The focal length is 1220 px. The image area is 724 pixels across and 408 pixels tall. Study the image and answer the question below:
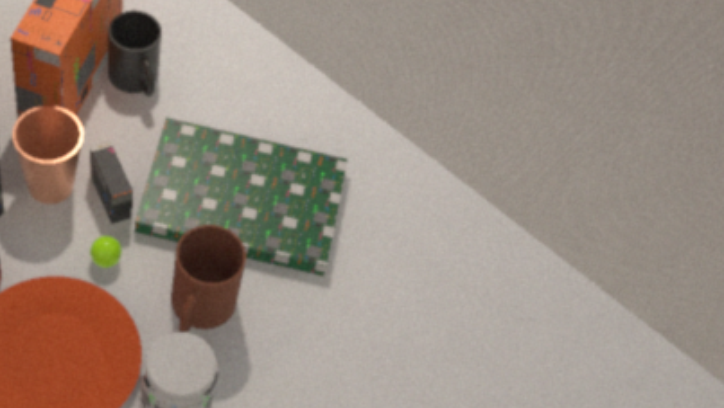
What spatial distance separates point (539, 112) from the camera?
288.7 centimetres

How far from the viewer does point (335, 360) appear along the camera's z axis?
149.0 centimetres

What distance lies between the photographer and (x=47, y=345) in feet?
4.661

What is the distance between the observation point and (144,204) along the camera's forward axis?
152.8cm

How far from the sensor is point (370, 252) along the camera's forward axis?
158.4 centimetres

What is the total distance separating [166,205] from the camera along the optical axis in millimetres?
1533

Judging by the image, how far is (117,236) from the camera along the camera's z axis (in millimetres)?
1525

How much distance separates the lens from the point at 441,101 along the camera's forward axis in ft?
9.354

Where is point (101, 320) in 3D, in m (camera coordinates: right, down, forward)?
(-0.315, 0.141, 1.447)

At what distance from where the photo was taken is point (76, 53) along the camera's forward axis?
1.508 m
